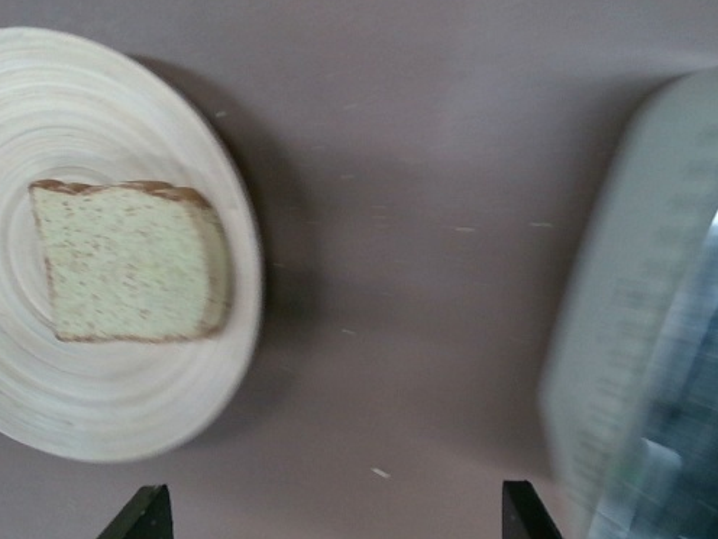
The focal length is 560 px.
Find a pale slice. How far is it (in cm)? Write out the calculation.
Location: (133, 249)
Edge pixels: (128, 339), (131, 182)
Apparent size = √((131 - 128)² + (339 - 182)²) = 157 px
Real size ≈ 11.0 cm
Depth = focal length · real size / apparent size = 560 · 11.0 / 157 = 39.2 cm
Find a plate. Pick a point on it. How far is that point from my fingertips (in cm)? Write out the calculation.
Where the fingertips would meet: at (337, 491), depth ≈ 16.4 cm
Plate: at (15, 107), depth ≈ 37.2 cm
Ahead = object depth - fingertip depth = 37.2 - 16.4 = 20.8 cm
Right of the fingertips ≈ -23.0 cm
Down from the fingertips ≈ -18.0 cm
Total distance = √(ahead² + right² + down²) = √(20.8² + (-23.0)² + (-18.0)²) = 35.9 cm
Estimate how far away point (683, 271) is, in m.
0.195
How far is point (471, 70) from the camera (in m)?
0.339
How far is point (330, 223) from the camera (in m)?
0.380
